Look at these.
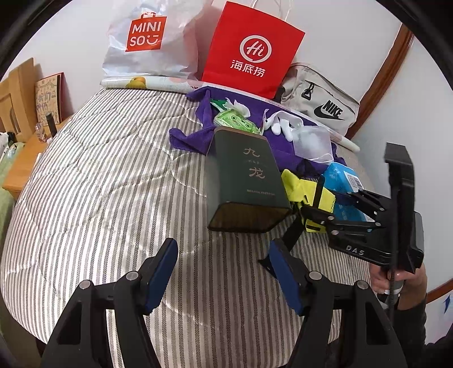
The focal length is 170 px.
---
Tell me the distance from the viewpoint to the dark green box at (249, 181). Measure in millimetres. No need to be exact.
Around 169 millimeters.
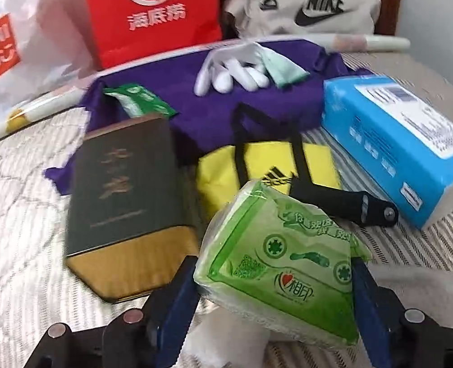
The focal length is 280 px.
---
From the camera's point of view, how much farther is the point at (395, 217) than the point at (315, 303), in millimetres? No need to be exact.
Around 97 millimeters deeper.
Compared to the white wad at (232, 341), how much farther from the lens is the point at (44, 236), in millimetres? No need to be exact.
Just about 72 millimeters.
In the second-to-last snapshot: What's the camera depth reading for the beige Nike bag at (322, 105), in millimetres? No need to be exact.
Looks like 435 millimeters.
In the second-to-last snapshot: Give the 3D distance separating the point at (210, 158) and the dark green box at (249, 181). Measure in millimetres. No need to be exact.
Roughly 79 millimeters in a straight line.
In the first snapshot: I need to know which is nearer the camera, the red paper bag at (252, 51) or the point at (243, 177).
The point at (243, 177) is closer.
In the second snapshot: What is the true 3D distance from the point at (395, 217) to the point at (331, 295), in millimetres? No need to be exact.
Looks like 134 millimeters.
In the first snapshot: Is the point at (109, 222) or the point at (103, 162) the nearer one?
It's the point at (109, 222).
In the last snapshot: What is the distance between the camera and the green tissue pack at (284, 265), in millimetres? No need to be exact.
I'd say 97 millimeters.
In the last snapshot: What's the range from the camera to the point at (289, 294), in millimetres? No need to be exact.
It's 92 millimeters away.
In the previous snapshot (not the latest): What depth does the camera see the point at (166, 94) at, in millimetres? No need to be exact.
About 346 millimeters.
